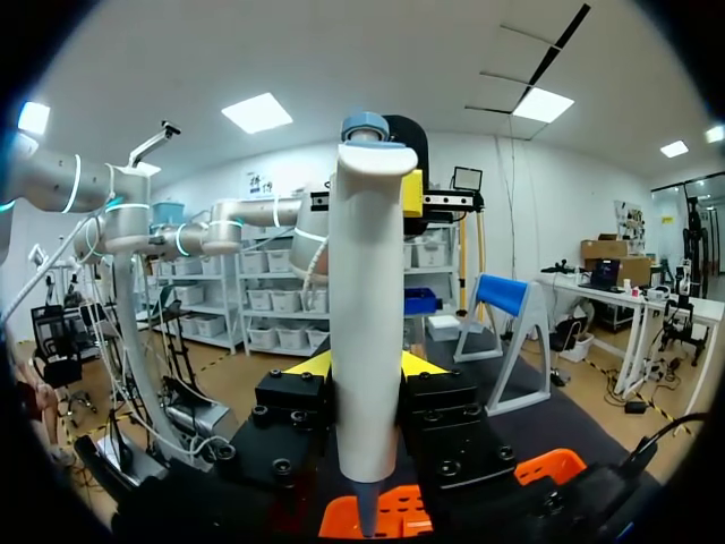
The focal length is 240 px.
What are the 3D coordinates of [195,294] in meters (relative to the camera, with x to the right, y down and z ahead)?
(-2.408, 0.408, 2.701)

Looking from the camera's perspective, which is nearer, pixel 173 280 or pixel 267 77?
pixel 267 77

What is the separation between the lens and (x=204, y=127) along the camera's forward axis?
1911mm

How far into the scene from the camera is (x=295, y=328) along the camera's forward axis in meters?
2.59

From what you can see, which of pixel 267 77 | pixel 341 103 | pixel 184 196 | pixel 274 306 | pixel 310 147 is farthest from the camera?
pixel 184 196

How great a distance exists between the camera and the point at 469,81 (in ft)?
5.07

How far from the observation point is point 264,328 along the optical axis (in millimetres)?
2621

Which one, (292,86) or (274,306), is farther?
(274,306)

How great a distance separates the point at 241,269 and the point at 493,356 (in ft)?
8.53

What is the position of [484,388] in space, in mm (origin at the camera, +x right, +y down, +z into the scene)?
(286, 301, 479)

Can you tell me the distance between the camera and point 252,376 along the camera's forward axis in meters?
1.92

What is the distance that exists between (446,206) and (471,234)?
8.689 ft

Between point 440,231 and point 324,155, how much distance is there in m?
1.78

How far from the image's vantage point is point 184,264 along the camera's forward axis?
2.52 metres

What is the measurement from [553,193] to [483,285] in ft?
10.05

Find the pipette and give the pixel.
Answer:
(365, 329)

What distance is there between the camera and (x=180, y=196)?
3.07 metres

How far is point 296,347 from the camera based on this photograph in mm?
2374
